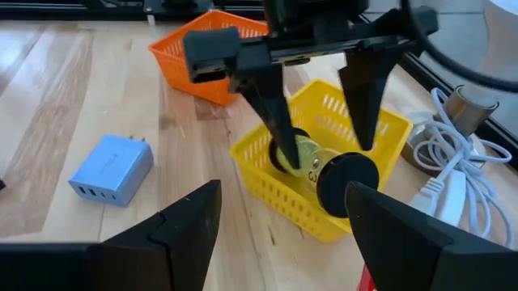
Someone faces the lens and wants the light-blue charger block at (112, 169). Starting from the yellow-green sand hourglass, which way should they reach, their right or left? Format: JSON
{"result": "right"}
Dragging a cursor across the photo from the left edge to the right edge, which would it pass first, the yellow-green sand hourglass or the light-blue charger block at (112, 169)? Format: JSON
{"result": "the light-blue charger block"}
